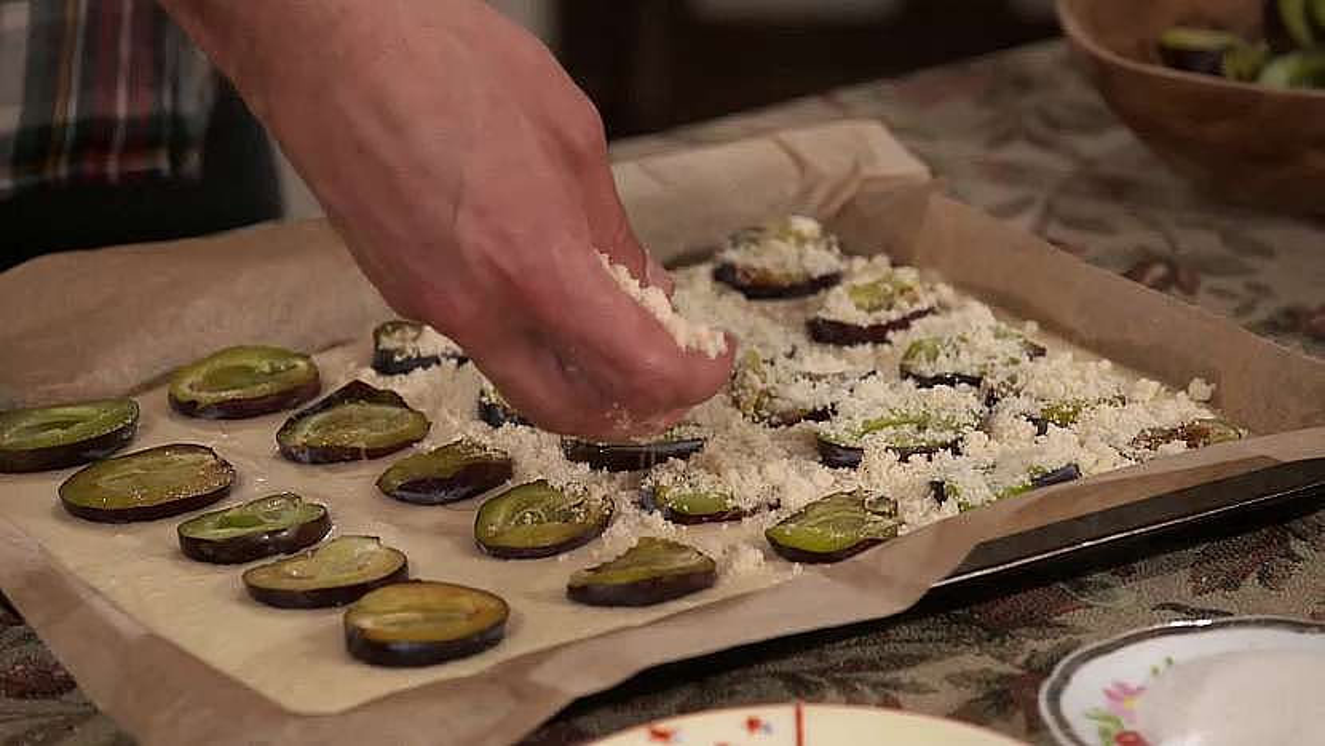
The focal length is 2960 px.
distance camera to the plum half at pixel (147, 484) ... 722 millimetres
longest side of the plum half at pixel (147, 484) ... 43 millimetres
